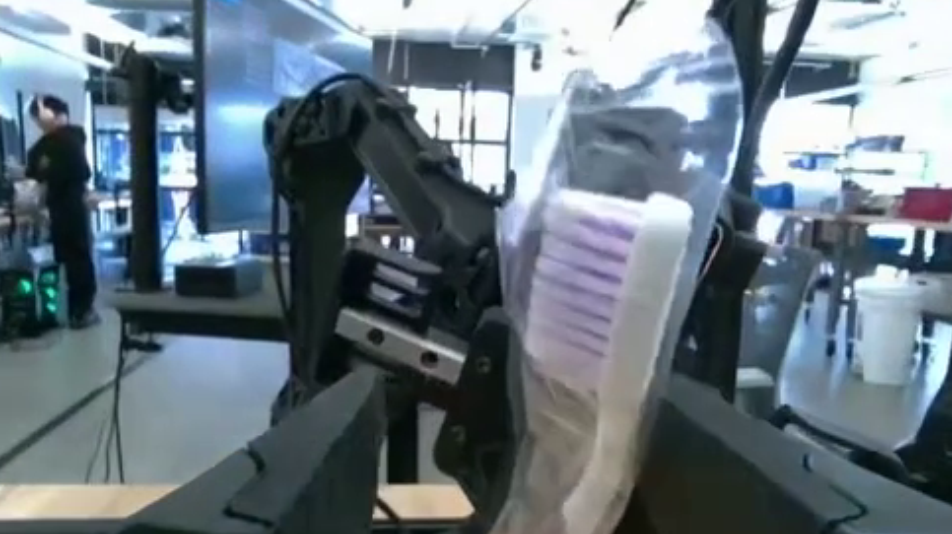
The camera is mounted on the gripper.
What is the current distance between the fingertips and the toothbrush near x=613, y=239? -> Distance is 36 millimeters.
